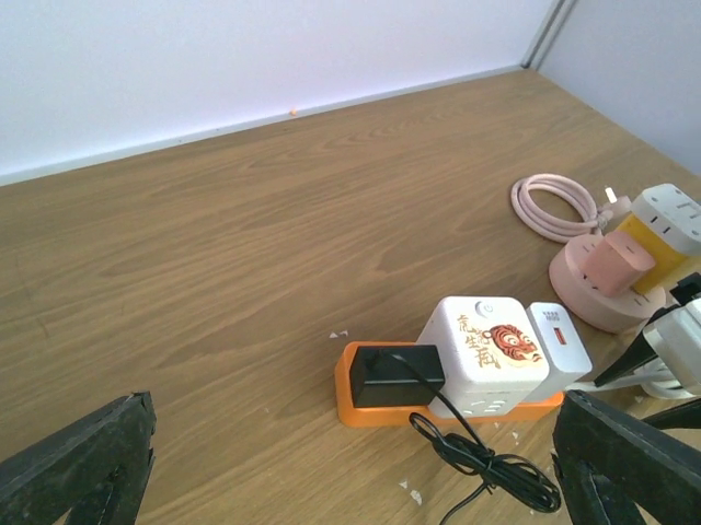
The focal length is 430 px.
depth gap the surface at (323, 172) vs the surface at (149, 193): 3 inches.
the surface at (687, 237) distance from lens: 13 inches.
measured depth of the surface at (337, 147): 19 inches.
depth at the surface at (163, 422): 10 inches.
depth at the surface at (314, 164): 18 inches.
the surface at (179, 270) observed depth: 13 inches.
